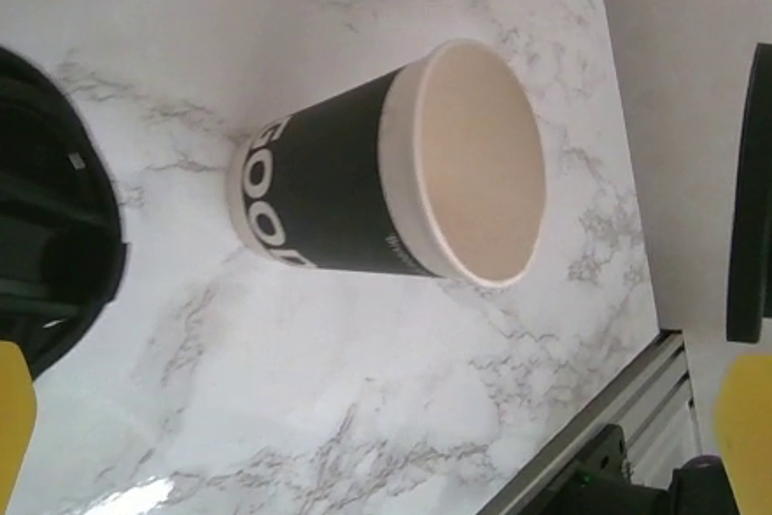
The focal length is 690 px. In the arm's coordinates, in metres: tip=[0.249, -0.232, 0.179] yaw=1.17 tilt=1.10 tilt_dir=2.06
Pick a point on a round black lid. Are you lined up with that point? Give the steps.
Round black lid: pixel (767, 191)
Going straight down, the gripper lands at: (48, 363)
Offset right in the picture ≈ 0.114 m
Offset up in the picture ≈ 0.043 m
Picture right, in the arm's axes = (cos(yaw), sin(yaw)) = (cos(1.17), sin(1.17)) = (0.390, 0.921)
Picture up, in the arm's axes = (-sin(yaw), cos(yaw)) = (-0.921, 0.390)
Move = offset right · picture right + offset up · picture up = 0.114 · (0.390, 0.921) + 0.043 · (-0.921, 0.390) = (0.005, 0.122) m
New position = tip + move = (0.249, -0.232) + (0.005, 0.122) = (0.254, -0.110) m
Distance to move = √(0.005² + 0.122²) = 0.122 m
Lined up (within 0.02 m)? 0.122 ≥ 0.02, so no
